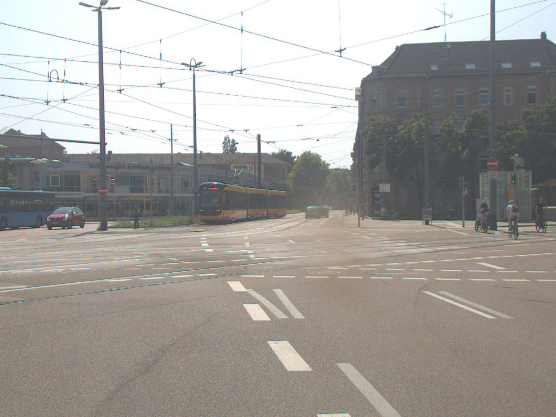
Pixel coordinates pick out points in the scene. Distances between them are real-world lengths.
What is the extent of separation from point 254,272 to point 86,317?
6.46 metres

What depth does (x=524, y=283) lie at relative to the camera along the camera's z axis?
1459cm

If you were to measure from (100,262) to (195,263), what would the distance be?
293 centimetres

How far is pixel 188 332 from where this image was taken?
8813 mm

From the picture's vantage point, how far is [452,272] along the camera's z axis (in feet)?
54.7

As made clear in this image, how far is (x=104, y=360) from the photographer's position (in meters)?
7.25

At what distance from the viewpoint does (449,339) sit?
862 cm

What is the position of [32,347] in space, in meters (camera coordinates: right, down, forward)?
(-2.67, 1.45, 7.76)

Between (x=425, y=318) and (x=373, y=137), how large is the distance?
65.0 metres

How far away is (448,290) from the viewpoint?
44.2 feet

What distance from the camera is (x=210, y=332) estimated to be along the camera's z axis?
8.75m

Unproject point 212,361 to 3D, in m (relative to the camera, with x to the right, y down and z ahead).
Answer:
(-0.69, 1.54, 7.56)

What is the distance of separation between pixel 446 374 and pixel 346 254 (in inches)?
559

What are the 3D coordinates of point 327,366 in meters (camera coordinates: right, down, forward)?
(0.49, 1.49, 7.16)

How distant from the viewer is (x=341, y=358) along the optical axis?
24.8 feet

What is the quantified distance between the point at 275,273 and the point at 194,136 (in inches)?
2107

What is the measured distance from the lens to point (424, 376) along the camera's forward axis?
274 inches

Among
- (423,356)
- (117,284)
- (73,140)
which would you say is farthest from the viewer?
(73,140)

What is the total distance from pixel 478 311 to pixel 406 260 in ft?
28.8

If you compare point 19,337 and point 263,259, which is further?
point 263,259

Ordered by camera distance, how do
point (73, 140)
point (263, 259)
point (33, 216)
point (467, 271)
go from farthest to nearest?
point (33, 216), point (73, 140), point (263, 259), point (467, 271)

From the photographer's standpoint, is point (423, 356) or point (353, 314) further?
point (353, 314)

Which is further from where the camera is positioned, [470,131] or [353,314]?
[470,131]
